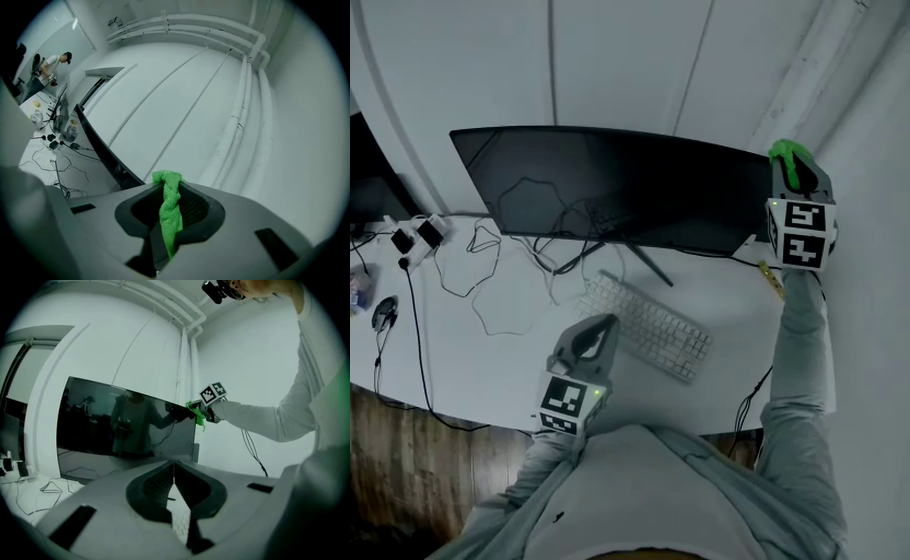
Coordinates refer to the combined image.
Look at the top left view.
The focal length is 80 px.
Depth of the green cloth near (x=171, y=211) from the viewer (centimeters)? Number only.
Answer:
8.9
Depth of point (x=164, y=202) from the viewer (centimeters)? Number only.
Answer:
9.1
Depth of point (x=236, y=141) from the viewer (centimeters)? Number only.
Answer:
28.7
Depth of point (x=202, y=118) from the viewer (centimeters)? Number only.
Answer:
42.7
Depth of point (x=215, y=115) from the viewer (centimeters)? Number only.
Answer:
42.8
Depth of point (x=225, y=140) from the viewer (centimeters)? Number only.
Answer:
27.6
